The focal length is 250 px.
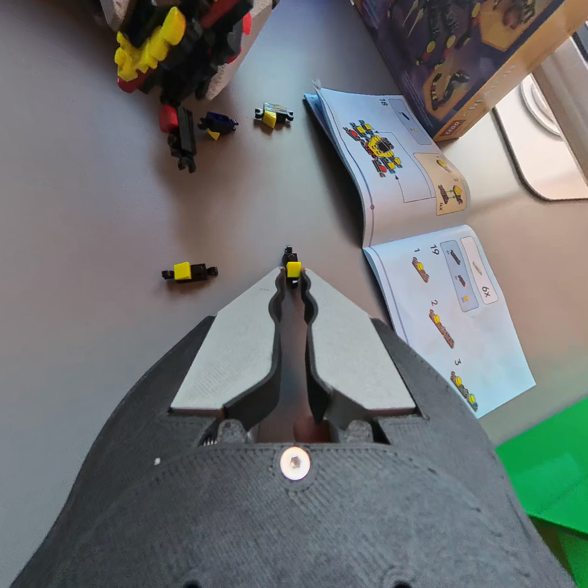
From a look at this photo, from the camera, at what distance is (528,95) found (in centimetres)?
26.2

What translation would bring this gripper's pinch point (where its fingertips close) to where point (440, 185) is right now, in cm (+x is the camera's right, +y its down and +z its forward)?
(11.1, -6.7, 3.3)

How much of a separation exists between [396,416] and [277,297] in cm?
6.3

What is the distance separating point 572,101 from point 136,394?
29.7 centimetres

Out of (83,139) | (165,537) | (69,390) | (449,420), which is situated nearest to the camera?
(165,537)

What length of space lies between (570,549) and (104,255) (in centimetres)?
24.6

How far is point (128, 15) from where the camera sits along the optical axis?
0.074 meters

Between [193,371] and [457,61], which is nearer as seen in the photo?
[193,371]

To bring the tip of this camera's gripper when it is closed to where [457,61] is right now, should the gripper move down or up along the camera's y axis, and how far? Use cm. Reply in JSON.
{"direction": "up", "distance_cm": 15.3}

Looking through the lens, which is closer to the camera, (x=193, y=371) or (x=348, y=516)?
(x=348, y=516)

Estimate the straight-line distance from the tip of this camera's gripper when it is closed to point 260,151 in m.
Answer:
0.089

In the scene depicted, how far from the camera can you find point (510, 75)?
0.170 meters

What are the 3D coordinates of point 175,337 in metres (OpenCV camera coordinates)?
(-0.063, 0.023, 0.130)

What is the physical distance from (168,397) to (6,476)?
10.4 centimetres

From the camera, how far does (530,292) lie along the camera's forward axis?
0.683 feet

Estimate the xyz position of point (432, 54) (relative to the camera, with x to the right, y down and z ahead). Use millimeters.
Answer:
(106, -183, 189)

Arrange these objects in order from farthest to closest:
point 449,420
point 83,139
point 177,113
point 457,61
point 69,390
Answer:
point 457,61 → point 83,139 → point 69,390 → point 177,113 → point 449,420

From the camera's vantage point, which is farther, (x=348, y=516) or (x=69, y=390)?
(x=69, y=390)

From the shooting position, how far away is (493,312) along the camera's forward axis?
0.189 m

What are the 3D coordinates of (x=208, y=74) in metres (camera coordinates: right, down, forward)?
(-0.030, -0.078, 0.087)

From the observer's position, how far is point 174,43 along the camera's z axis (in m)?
0.072

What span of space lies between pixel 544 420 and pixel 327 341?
0.214 metres

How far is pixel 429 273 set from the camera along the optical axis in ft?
0.588

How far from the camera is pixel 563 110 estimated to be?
175 millimetres

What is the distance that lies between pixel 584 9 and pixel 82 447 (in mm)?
345

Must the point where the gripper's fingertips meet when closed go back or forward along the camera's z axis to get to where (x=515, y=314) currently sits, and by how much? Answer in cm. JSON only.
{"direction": "forward", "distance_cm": 4.5}

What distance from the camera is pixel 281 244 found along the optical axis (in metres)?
0.159
